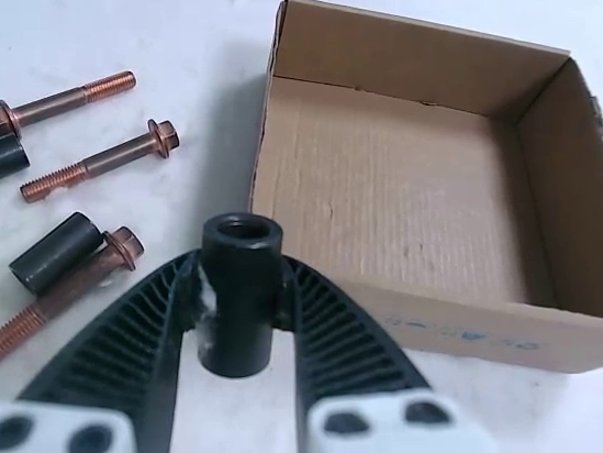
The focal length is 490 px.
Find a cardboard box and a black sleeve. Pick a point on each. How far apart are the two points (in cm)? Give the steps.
Cardboard box: at (416, 40), depth ≈ 24.5 cm
Black sleeve: at (241, 298), depth ≈ 11.7 cm
Gap across the image ≈ 12.8 cm
Depth gap = 24.5 - 11.7 = 12.8 cm
Total distance = √(gap across the image² + depth gap²) = √(12.8² + 12.8²) = 18.1 cm
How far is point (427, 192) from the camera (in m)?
0.246
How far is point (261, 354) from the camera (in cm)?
12.7
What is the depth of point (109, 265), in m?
0.202
